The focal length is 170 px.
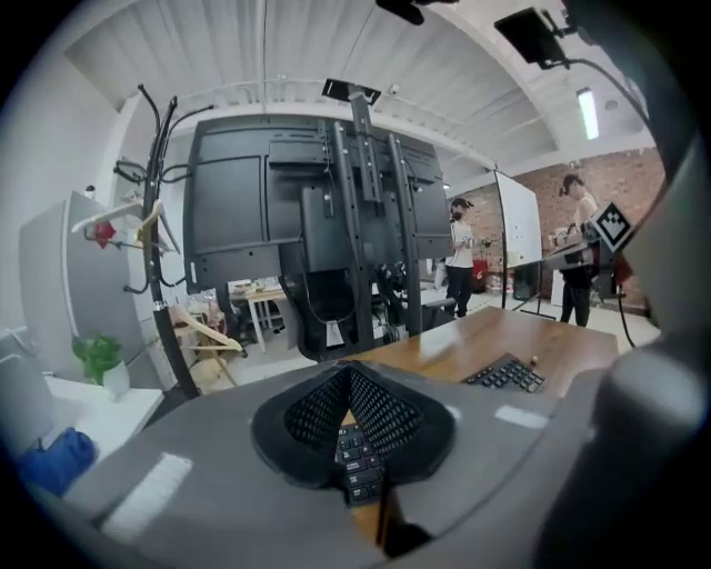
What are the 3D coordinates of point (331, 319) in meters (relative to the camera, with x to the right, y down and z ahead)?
(-0.138, 0.214, 0.979)

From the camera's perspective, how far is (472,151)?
88.57 inches

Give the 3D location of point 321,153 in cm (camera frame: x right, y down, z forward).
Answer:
(-10.5, -41.2, 44.7)

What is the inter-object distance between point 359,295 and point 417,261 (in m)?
0.240

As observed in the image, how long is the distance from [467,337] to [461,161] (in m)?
3.754

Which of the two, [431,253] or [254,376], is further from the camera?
[254,376]

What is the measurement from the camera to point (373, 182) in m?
0.517

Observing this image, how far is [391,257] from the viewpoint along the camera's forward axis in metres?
0.617

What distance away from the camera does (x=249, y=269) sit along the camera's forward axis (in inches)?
17.78

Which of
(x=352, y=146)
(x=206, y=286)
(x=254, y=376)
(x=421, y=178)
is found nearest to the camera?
(x=206, y=286)

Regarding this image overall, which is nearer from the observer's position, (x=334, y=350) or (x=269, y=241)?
(x=269, y=241)

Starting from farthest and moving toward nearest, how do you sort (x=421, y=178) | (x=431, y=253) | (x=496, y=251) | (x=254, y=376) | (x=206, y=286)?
(x=496, y=251) > (x=254, y=376) > (x=431, y=253) > (x=421, y=178) > (x=206, y=286)

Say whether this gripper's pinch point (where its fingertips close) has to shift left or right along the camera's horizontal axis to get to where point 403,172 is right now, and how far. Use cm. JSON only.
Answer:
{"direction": "right", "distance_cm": 16.4}

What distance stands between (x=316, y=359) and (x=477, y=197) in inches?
186.20

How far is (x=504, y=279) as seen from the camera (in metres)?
1.159

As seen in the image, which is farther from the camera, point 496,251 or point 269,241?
point 496,251

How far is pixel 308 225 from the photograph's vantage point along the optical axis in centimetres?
51.0

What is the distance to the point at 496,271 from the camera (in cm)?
305.1

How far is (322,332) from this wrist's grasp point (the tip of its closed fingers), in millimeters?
941

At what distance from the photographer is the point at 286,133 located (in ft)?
1.533

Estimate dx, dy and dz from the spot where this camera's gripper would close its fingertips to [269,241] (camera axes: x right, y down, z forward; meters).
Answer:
(-0.276, -0.186, 0.375)

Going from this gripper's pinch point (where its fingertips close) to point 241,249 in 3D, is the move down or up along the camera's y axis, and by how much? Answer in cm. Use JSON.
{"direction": "up", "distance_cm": 15.6}

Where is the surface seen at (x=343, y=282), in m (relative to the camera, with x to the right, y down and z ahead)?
(-0.065, -0.005, 0.982)

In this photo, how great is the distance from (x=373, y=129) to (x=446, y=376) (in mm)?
971

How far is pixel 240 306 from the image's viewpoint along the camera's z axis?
6.698 ft

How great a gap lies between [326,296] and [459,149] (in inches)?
129.13

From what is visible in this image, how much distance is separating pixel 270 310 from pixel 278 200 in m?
2.825
